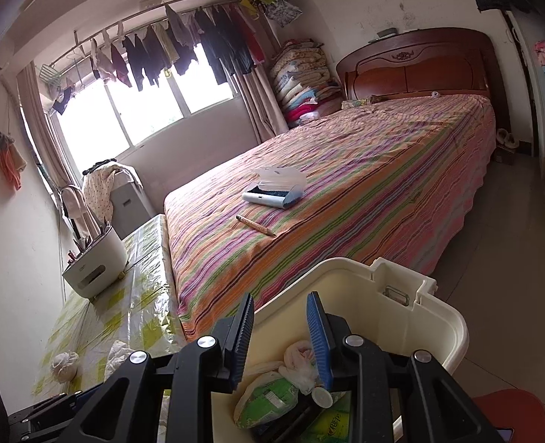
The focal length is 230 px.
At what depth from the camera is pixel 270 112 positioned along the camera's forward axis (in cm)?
261.6

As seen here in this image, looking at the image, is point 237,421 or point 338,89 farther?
point 338,89

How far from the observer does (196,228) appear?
1.706 feet

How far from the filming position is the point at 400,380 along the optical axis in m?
0.06

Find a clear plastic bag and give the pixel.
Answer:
(299, 364)

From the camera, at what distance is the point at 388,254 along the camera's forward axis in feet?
1.38

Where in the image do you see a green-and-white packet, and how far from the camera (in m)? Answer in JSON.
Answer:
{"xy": [269, 401], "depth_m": 0.180}

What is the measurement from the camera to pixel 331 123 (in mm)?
1290

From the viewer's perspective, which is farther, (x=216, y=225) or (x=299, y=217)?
(x=216, y=225)

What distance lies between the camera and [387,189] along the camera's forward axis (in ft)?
1.34

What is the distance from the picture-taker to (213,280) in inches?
12.39

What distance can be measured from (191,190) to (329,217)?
0.91 m

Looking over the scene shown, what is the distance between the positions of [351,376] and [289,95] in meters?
2.86

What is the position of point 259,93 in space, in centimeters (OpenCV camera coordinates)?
(-17.7, -160.3, 253.8)

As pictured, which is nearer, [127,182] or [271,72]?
[127,182]

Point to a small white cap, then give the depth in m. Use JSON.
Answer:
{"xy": [322, 396], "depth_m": 0.182}

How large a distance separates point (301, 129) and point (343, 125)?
1.722 ft

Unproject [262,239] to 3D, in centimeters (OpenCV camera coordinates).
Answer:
(-1.6, 2.7, 34.0)

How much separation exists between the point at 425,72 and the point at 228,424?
2202 mm

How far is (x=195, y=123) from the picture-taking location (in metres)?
2.53
